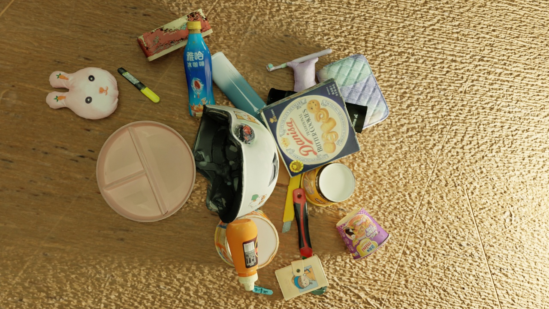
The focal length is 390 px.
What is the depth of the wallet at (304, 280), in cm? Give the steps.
Edge pixels: (279, 284), (323, 268)
Real size across the view ~ 11.6 cm
Size in pixels = sqrt((323 - 279)**2 + (284 - 268)**2) = 47 px
Depth = focal length * real size / size in pixels = 390 * 11.6 / 47 = 96.3 cm
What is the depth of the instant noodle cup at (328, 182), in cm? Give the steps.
Edge pixels: (301, 184), (355, 184)
Real size across the view ~ 13.4 cm
Size in pixels = 355 - 301 = 54 px
Depth = focal length * real size / size in pixels = 390 * 13.4 / 54 = 96.8 cm
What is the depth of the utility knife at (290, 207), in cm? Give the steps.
Edge pixels: (295, 175), (285, 232)
Real size across the view ~ 14.6 cm
Size in pixels = sqrt((295 - 285)**2 + (232 - 175)**2) = 58 px
Depth = focal length * real size / size in pixels = 390 * 14.6 / 58 = 98.2 cm
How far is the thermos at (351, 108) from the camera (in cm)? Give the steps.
Edge pixels: (266, 99), (364, 120)
Real size across the view ~ 25.0 cm
Size in pixels = sqrt((364 - 266)**2 + (120 - 99)**2) = 100 px
Depth = focal length * real size / size in pixels = 390 * 25.0 / 100 = 97.5 cm
